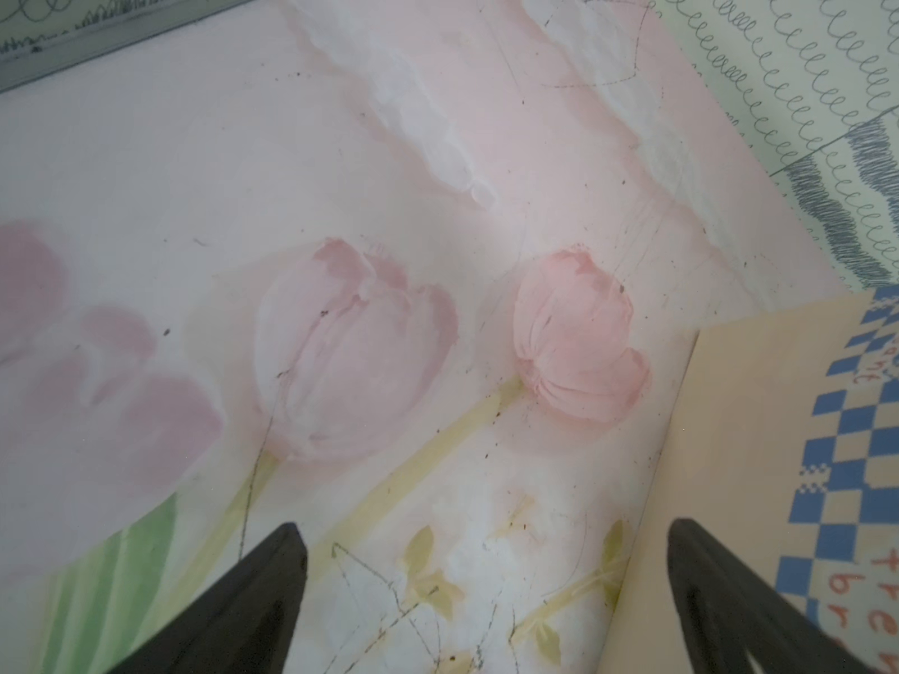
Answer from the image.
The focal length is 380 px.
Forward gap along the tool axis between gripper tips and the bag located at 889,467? Roughly 2.7 cm.
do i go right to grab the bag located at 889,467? Yes.
